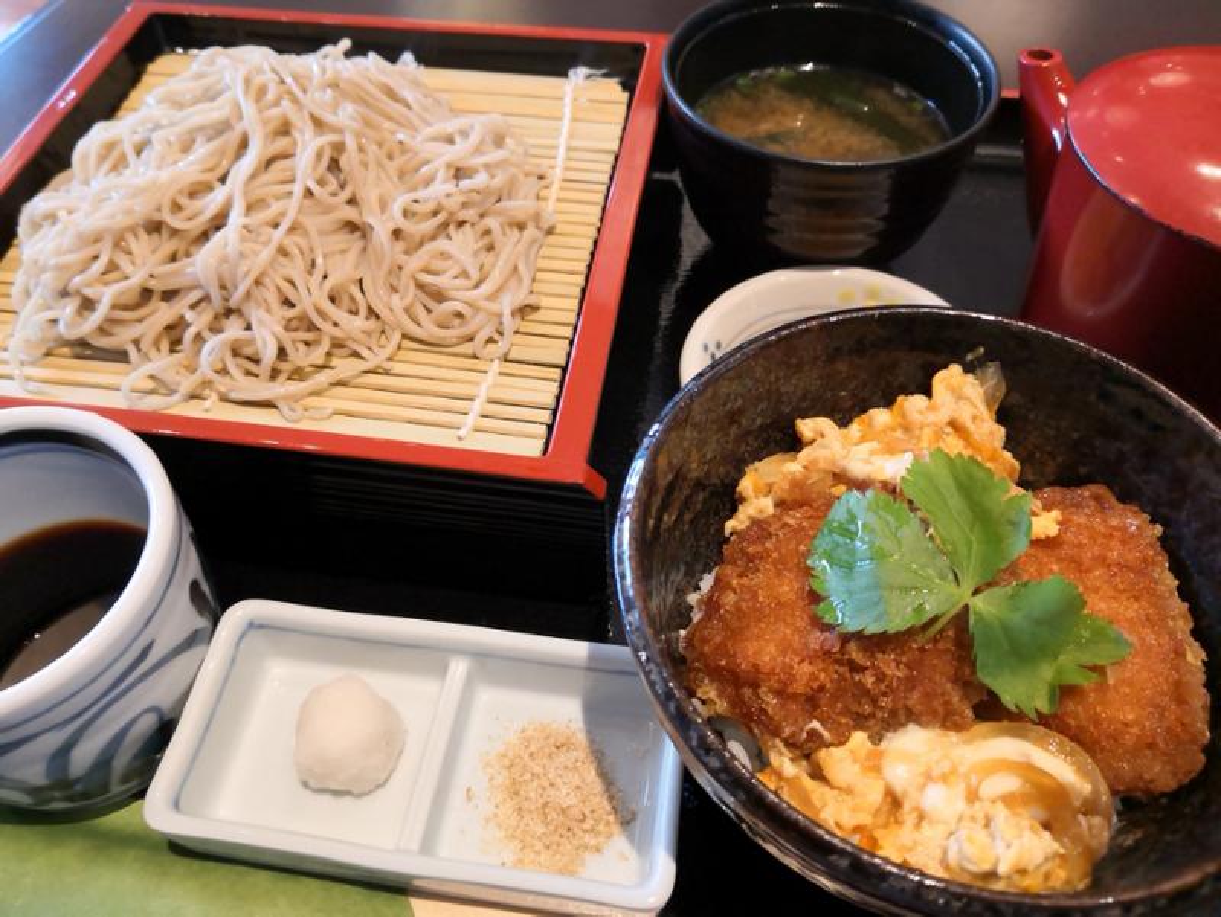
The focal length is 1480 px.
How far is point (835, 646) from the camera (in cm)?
33.4
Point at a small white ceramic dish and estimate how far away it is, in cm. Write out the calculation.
Location: (788, 307)
Opposite edges: (687, 334), (940, 298)
Apparent size = sqrt((940 - 687)^2 + (334 - 298)^2) = 256 px
True size: about 7.8 cm
Depth = focal length * true size / apparent size = 1480 * 7.8 / 256 = 45.1 cm
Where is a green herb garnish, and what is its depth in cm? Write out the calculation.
Location: (951, 579)
Opposite edges: (835, 505), (1107, 664)
Apparent size = sqrt((1107 - 835)^2 + (664 - 505)^2) = 315 px
True size: about 7.0 cm
Depth = focal length * true size / apparent size = 1480 * 7.0 / 315 = 32.9 cm
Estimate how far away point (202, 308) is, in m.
0.456
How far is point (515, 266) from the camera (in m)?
0.470
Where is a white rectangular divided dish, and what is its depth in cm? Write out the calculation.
Location: (434, 766)
Opposite edges: (177, 730), (676, 789)
Apparent size = sqrt((676 - 177)^2 + (789 - 730)^2) = 502 px
True size: about 13.2 cm
Depth = focal length * true size / apparent size = 1480 * 13.2 / 502 = 38.9 cm
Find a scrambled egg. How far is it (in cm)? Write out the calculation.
Location: (962, 803)
Opposite edges: (760, 775), (1111, 824)
Apparent size = sqrt((1111 - 760)^2 + (824 - 775)^2) = 354 px
True size: about 7.6 cm
Depth = focal length * true size / apparent size = 1480 * 7.6 / 354 = 31.8 cm
